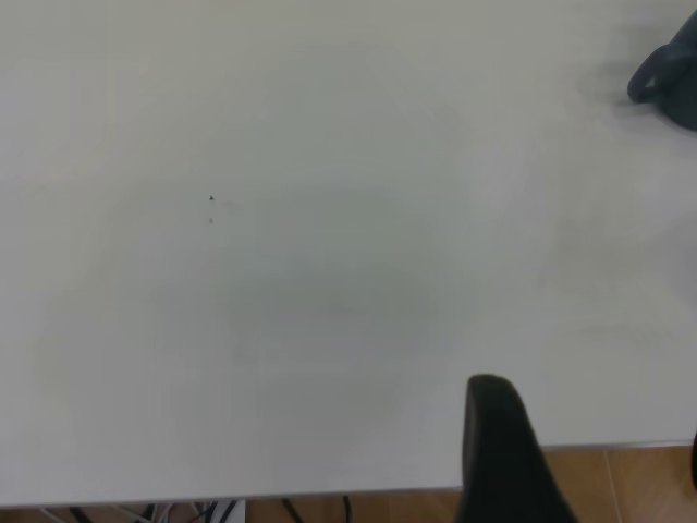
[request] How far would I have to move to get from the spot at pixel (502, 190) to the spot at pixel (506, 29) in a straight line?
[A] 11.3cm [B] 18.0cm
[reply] [B] 18.0cm
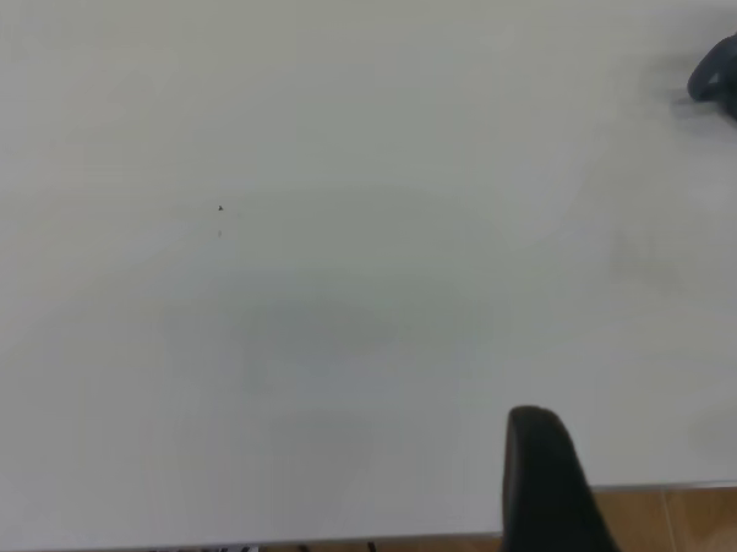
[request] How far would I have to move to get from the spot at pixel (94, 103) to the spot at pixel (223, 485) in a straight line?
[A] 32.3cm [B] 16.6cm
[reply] [A] 32.3cm
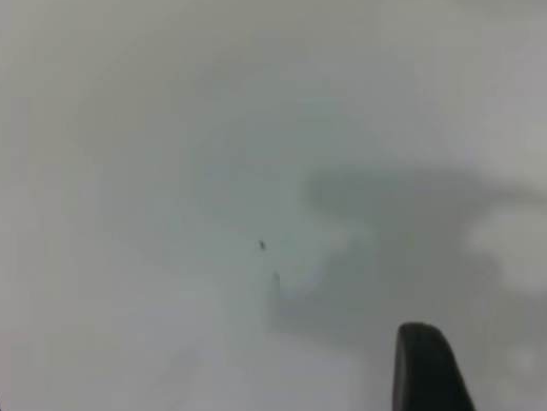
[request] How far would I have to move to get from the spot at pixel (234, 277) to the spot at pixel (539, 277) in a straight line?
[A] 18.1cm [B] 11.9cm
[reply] [A] 18.1cm
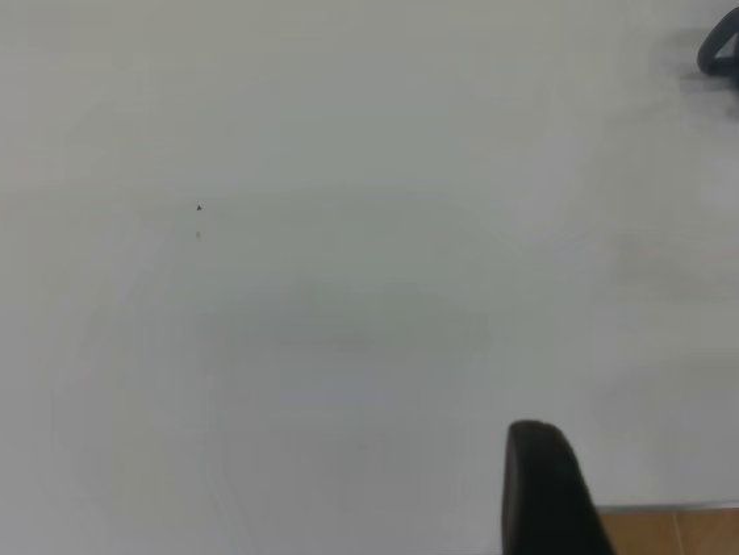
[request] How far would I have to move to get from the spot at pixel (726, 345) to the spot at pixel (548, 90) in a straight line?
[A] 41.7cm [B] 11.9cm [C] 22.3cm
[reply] [C] 22.3cm
